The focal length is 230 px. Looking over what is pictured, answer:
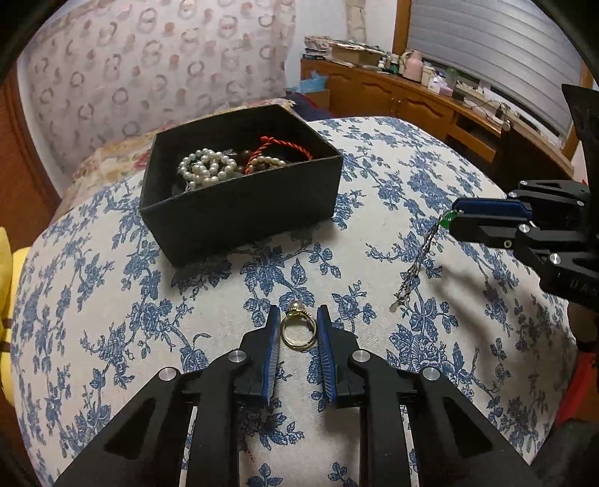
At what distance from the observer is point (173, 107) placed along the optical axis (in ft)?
4.575

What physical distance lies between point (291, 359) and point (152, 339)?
0.291 ft

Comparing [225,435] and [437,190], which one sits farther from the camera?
[437,190]

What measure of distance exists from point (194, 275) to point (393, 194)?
18.7cm

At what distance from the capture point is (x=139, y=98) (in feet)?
3.777

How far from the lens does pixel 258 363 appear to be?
8.0 centimetres

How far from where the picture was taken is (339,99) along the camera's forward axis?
1492mm

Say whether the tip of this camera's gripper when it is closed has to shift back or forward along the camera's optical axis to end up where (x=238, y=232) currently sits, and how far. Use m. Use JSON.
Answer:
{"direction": "forward", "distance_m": 0.019}

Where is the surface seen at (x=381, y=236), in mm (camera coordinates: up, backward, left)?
(14, -171, -64)

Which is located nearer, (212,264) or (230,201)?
(230,201)

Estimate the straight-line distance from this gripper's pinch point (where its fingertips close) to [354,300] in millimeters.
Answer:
36

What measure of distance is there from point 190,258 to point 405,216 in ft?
0.582

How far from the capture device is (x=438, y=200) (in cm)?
20.5

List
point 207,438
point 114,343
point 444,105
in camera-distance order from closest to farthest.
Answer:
point 207,438
point 114,343
point 444,105

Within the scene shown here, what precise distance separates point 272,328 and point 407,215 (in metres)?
0.155

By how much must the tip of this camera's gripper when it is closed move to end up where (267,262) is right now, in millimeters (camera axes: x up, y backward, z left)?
(30, -24, 21)

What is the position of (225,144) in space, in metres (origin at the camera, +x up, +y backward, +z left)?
(0.113, -0.208, 0.075)

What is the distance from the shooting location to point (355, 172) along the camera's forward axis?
223 millimetres

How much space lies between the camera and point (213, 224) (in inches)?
5.27

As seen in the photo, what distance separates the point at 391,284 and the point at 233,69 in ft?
6.856

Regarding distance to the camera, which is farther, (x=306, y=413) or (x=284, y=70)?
(x=284, y=70)

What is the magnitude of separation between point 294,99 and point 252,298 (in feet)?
4.707

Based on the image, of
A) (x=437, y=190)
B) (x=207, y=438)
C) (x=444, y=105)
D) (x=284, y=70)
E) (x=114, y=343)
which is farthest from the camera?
(x=284, y=70)

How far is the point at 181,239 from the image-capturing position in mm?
131

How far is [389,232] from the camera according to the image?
0.571 feet

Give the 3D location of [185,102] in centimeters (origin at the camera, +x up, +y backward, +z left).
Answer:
(125.2, -142.0, 92.9)

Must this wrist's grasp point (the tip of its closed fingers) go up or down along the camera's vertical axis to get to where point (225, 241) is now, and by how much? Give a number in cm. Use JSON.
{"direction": "up", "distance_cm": 4.4}
